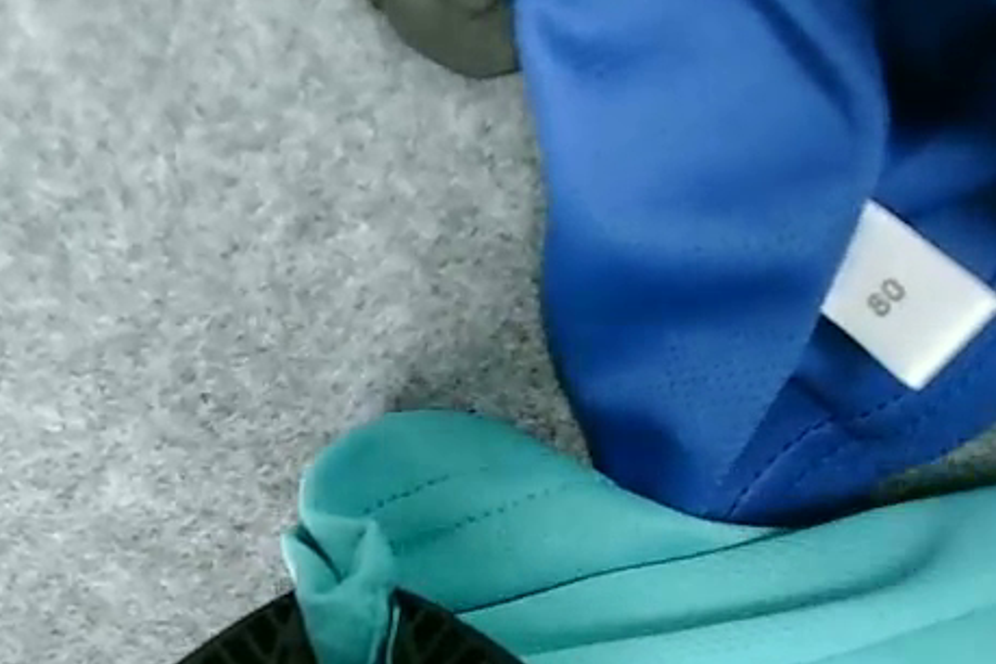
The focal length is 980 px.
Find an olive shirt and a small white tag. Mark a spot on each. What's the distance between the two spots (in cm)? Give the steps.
Olive shirt: at (441, 1), depth ~ 10.4 cm
Small white tag: at (910, 289), depth ~ 11.5 cm
Difference across the image ~ 6.2 cm
Depth difference = 11.5 - 10.4 = 1.1 cm
Distance = sqrt(difference across the image**2 + depth difference**2) = sqrt(6.2**2 + 1.1**2) = 6.3 cm
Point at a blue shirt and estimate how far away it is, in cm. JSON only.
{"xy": [743, 161], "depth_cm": 11.3}
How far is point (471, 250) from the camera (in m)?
0.134
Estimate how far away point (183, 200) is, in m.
0.129
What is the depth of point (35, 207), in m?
0.128
